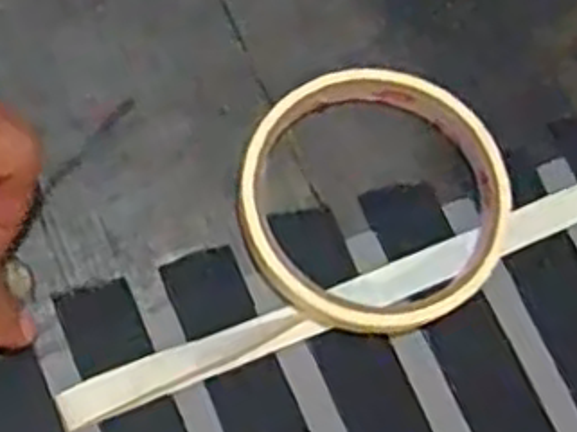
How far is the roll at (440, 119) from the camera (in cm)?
33.9
